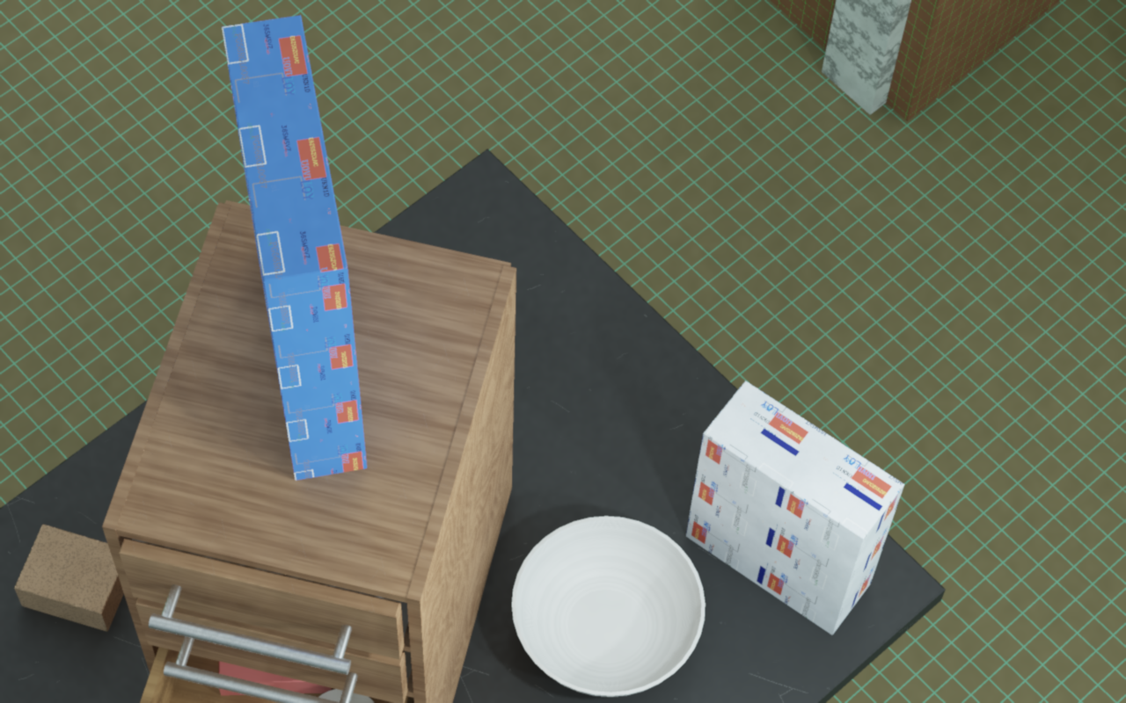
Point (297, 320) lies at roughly 5.4 feet from the camera.
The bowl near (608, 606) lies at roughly 7.3 feet from the camera.
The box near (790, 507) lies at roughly 6.9 feet from the camera.
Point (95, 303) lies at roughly 10.9 feet from the camera.
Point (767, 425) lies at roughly 6.9 feet from the camera.
